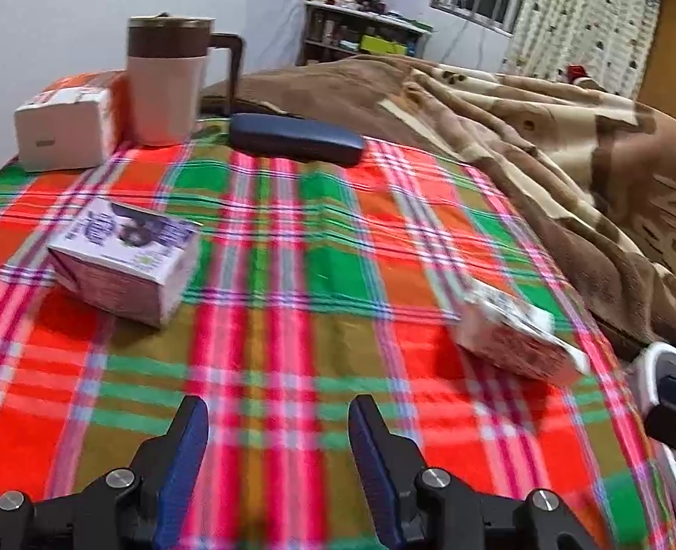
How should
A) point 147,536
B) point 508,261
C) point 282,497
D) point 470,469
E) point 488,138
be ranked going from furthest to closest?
point 488,138 → point 508,261 → point 470,469 → point 282,497 → point 147,536

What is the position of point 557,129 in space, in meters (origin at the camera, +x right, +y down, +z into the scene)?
(0.604, -0.396, 0.863)

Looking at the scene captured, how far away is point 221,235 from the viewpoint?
0.256 metres

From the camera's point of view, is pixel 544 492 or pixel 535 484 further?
pixel 535 484

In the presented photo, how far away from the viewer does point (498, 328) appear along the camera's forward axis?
0.203m

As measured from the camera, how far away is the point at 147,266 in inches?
6.49

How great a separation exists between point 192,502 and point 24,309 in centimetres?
14.5

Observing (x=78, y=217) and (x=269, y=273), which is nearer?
(x=78, y=217)

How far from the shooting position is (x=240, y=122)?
36.4cm

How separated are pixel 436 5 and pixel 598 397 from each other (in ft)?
8.749

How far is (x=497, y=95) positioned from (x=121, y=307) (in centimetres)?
121.2

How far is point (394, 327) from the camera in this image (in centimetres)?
23.3

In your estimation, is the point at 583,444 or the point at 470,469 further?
the point at 583,444

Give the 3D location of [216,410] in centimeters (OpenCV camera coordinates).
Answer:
(-5.5, 6.2, 16.1)

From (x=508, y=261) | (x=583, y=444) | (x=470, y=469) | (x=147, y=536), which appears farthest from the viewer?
(x=508, y=261)

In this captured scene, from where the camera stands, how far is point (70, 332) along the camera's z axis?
0.536 feet

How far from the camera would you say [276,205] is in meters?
0.299

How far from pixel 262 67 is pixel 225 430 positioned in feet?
6.580

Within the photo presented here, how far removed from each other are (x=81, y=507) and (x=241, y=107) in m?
0.537

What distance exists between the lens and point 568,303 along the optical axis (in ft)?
1.032

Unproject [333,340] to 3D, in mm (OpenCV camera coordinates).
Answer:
(-2, 36, 211)

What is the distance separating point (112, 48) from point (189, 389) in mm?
1155

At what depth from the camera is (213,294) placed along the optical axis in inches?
8.38
